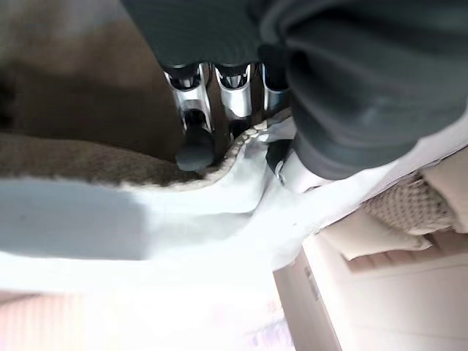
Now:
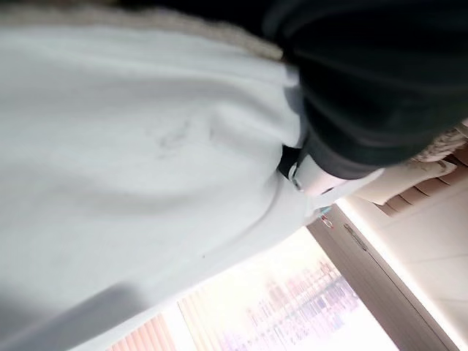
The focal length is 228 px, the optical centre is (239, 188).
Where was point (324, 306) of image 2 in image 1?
[257, 344]
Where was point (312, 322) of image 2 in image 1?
out of view
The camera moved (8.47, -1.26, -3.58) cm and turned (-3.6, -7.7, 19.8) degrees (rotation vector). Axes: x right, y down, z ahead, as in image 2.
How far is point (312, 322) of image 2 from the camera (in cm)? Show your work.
Same point in image 1: out of view, so can't triangulate
Estimated depth ≈ 162.3 cm
